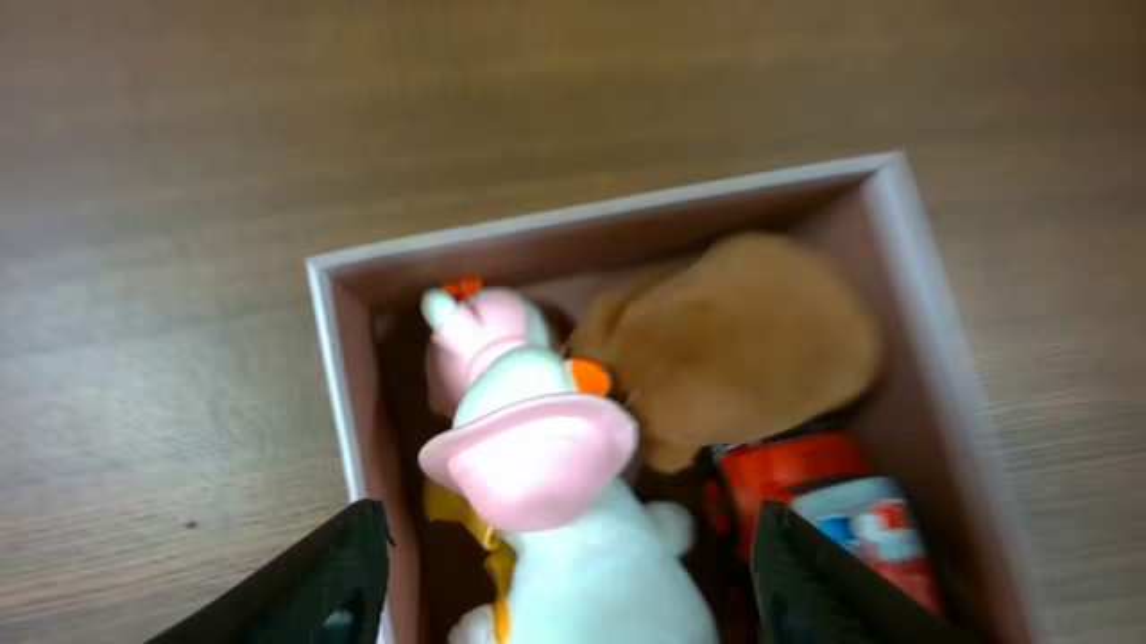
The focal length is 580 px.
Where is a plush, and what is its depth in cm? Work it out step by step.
Pixel: (735, 340)
Edges: (625, 392), (853, 292)
Span in pixels = √((853 - 625)² + (392 - 292)²) = 249 px
Actual span ≈ 8.4 cm
Depth = focal length × actual span / span in pixels = 580 × 8.4 / 249 = 19.6 cm
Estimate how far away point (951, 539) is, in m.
0.198
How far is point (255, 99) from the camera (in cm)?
26.4
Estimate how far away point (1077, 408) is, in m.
0.292
